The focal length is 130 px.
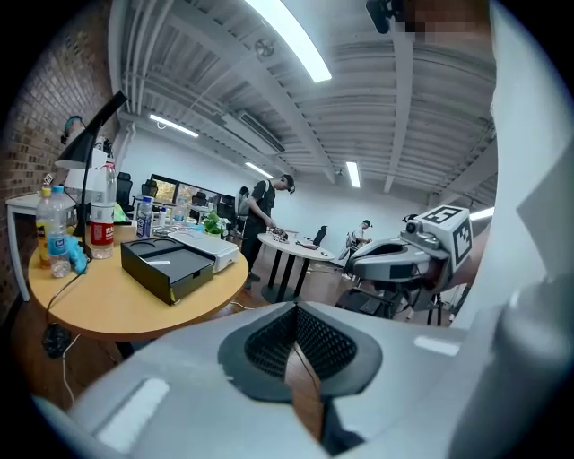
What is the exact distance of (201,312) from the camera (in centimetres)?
26.4

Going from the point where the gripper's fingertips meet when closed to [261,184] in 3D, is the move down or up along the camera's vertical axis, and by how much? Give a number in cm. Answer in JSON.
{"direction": "up", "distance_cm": 63.1}

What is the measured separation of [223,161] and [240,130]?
6.345ft

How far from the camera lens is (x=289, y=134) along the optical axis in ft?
8.56

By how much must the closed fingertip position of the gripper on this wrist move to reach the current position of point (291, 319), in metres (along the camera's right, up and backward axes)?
(-0.008, -0.014, 0.015)

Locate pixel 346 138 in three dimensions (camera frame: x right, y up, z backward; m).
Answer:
(1.088, 1.849, -2.238)

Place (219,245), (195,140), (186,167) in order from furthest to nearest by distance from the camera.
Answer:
1. (186,167)
2. (195,140)
3. (219,245)

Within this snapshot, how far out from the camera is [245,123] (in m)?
2.05

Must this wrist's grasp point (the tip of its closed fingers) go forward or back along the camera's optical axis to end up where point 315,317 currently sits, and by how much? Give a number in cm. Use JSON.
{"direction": "back", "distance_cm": 2.7}

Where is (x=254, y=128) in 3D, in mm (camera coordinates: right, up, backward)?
(-702, 1994, -2177)

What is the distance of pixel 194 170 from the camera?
3.38 meters

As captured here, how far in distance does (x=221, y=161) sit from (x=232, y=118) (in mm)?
2290

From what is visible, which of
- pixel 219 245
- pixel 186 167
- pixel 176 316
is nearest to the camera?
pixel 176 316

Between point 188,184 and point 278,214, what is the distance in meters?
3.04

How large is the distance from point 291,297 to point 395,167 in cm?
303.7

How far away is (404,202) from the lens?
299.1cm

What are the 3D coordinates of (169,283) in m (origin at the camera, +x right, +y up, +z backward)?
(-0.272, -0.115, -0.235)

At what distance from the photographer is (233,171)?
4255 mm

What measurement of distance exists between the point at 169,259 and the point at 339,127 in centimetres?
289.9

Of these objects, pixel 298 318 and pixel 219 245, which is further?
pixel 219 245

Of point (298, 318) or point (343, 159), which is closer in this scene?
point (298, 318)

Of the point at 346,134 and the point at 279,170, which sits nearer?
the point at 346,134

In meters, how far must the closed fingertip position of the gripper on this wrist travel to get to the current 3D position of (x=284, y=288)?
1.49

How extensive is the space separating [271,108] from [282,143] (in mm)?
1136

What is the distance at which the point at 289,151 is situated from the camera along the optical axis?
3.35 metres

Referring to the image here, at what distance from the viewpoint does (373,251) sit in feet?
0.55

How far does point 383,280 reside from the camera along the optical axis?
138 mm
